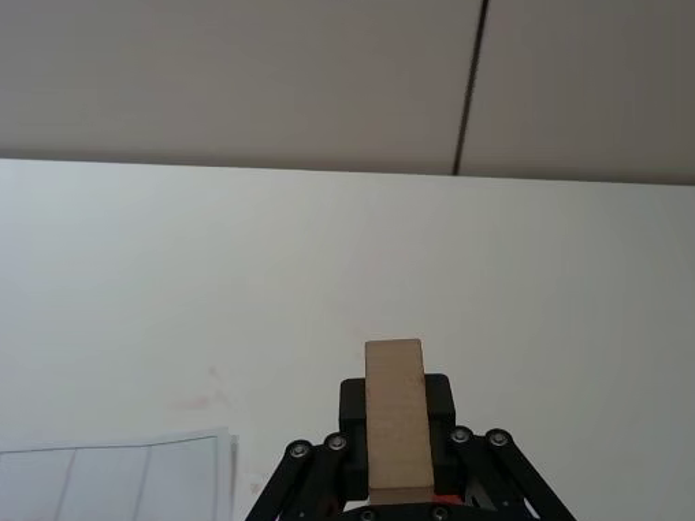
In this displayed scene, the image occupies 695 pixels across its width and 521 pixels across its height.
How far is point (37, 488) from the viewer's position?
256 mm

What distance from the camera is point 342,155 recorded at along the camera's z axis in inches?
16.27

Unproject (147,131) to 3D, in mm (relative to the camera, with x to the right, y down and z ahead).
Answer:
(-148, -95, 406)

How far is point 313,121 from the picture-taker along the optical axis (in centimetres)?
39.5

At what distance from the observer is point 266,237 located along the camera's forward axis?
1.169ft

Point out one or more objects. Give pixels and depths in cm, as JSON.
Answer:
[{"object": "stamp", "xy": [396, 435], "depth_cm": 14.5}]

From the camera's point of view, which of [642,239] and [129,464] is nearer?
[129,464]

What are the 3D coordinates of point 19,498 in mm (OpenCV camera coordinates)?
(-148, 108, 253)

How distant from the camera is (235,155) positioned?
41.6 centimetres

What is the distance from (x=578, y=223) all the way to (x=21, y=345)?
356 millimetres

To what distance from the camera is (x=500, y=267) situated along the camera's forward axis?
1.132ft

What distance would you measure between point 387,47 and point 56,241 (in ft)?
0.818

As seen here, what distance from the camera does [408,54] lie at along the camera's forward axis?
36.1 cm

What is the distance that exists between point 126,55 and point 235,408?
0.249m

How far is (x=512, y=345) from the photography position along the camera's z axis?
305 mm

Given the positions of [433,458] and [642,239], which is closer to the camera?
[433,458]

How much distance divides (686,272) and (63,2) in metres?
0.439

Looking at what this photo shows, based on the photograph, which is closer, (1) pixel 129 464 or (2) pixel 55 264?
(1) pixel 129 464
